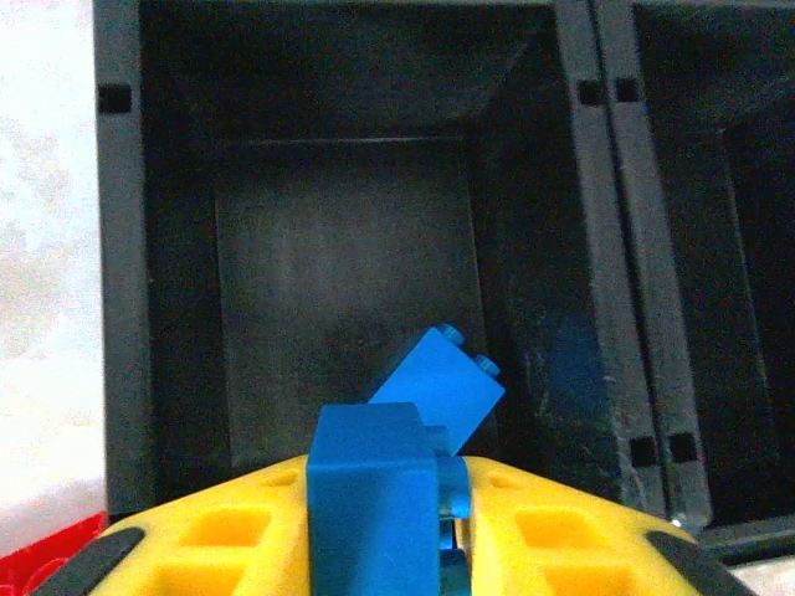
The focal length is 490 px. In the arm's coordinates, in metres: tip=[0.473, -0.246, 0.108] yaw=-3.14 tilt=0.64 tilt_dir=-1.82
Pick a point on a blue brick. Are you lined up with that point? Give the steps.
Blue brick: pixel (369, 491)
Where the gripper would land, going straight down: (393, 480)
Offset right in the image ≈ -0.008 m
Offset up in the image ≈ 0.003 m
Image right, in the arm's axes = (cos(yaw), sin(yaw)) = (cos(-3.14), sin(-3.14)) = (-1.000, -0.002)
Image up, in the arm's axes = (-sin(yaw), cos(yaw)) = (0.002, -1.000)
Move = offset right × image right + offset up × image up = -0.008 × (-1.000, -0.002) + 0.003 × (0.002, -1.000) = (0.008, -0.003) m
New position = tip + move = (0.473, -0.246) + (0.008, -0.003) = (0.481, -0.249) m
Distance to move = √(0.008² + (-0.003)²) = 0.009 m
Lined up (within 0.02 m)? 0.009 < 0.02, so yes
